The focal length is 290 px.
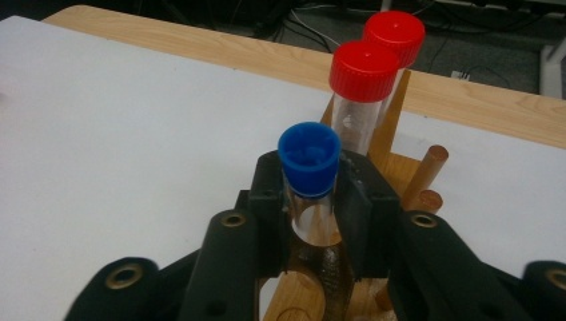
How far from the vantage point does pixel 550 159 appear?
222mm

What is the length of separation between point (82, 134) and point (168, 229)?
0.146 metres

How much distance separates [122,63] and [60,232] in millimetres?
216

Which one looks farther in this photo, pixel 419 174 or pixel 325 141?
pixel 419 174

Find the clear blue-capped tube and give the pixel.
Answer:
[307,175]

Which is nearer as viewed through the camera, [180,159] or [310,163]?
[310,163]

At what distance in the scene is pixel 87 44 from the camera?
14.78 inches

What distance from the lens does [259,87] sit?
0.298 meters

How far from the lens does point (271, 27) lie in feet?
5.194

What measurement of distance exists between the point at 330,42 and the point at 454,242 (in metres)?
1.607

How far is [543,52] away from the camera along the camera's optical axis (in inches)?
51.40

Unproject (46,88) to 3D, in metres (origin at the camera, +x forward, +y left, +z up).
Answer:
(0.318, 0.261, 0.078)

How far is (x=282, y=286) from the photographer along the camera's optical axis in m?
0.160

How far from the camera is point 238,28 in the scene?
148.3 cm

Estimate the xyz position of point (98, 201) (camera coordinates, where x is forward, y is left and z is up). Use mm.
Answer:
(221, 141, -32)

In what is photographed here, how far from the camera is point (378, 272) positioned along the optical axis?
7.8cm

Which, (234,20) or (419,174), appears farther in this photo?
(234,20)

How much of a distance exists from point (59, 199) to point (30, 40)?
303mm
